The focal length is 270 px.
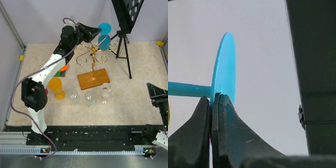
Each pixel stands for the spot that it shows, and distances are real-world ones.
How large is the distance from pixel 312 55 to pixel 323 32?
24 millimetres

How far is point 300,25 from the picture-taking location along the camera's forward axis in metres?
0.25

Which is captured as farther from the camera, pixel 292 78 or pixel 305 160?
pixel 292 78

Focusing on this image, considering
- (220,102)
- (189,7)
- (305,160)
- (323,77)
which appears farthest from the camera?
(189,7)

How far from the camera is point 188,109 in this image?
0.75 meters

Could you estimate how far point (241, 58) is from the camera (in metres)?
0.73

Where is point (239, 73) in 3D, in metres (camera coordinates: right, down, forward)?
(-0.037, -0.029, 0.734)

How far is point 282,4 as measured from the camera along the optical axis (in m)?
0.71

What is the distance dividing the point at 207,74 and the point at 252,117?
0.17 metres

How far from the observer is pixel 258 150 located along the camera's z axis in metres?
0.08

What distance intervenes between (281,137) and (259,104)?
10.4 cm

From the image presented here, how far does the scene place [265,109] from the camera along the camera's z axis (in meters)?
0.75

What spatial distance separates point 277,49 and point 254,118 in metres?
0.20

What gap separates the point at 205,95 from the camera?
0.14 m

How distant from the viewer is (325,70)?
262 mm

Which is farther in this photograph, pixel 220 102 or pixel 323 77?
pixel 323 77

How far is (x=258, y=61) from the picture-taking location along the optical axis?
73.0cm

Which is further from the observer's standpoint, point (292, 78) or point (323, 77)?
point (292, 78)

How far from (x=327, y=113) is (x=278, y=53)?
0.47 meters

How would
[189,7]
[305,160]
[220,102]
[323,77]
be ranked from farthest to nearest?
[189,7], [323,77], [220,102], [305,160]

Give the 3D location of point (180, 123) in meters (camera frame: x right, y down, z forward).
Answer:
(-0.206, 0.112, 0.755)

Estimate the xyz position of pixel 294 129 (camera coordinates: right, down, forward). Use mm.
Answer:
(111, 120, 752)

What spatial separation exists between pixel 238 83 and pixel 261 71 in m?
0.07
